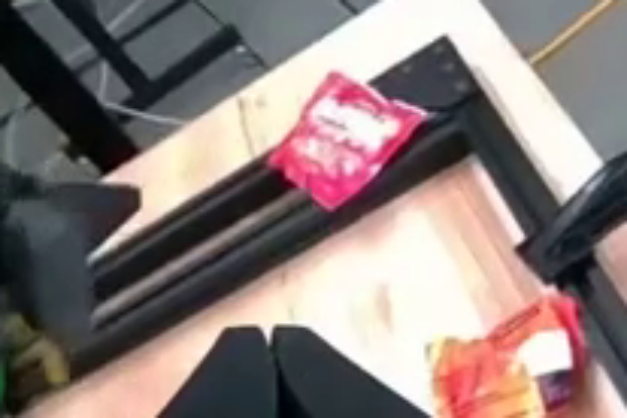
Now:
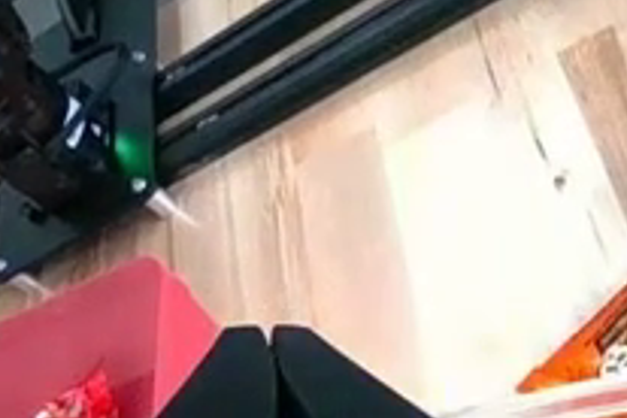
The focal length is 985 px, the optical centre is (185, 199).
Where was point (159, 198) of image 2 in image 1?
out of view
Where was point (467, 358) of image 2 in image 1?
out of view
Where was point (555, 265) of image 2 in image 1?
out of view
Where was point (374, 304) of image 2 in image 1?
out of view
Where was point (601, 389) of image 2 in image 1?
out of view
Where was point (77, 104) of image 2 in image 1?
out of view
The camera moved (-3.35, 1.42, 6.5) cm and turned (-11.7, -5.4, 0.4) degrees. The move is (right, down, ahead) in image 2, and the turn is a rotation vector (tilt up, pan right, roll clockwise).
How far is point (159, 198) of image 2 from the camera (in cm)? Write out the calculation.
In image 1: out of view, so can't triangulate
Depth by eye ≈ 53.1 cm
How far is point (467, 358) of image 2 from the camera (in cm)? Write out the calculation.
In image 1: out of view, so can't triangulate
Depth by eye ≈ 37.4 cm
